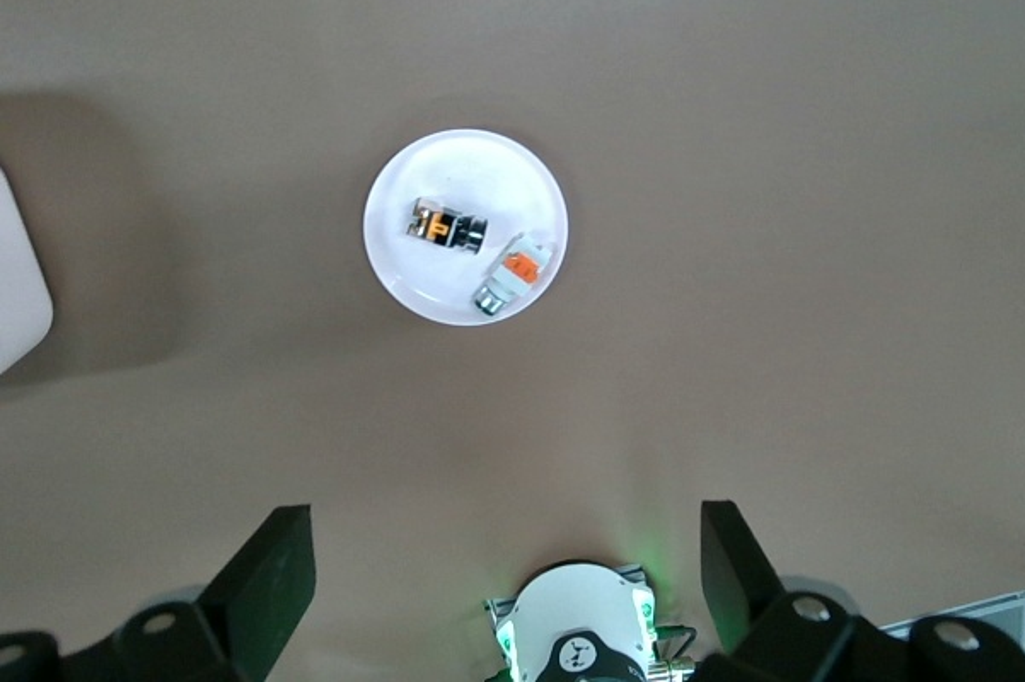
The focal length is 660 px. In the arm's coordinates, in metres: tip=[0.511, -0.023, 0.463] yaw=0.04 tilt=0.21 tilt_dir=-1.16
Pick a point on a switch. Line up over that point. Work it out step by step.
Switch: at (449, 227)
Spot straight below the gripper: (492, 186)
Gap right in the image: about -0.039 m
Gap up in the image: about -0.029 m
Image right, in the arm's axes = (cos(yaw), sin(yaw)) = (cos(0.04), sin(0.04)) = (0.999, 0.040)
Image up, in the arm's axes = (-sin(yaw), cos(yaw)) = (-0.040, 0.999)
Move = gap right * image right + gap up * image up = -0.039 * (0.999, 0.040) + (-0.029) * (-0.040, 0.999) = (-0.038, -0.031) m
New position = tip + move = (0.511, -0.023) + (-0.038, -0.031) = (0.473, -0.054) m
Distance to move = sqrt((-0.038)^2 + (-0.031)^2) = 0.049 m
Already lined up (within 0.02 m)? 0.049 >= 0.02, so no
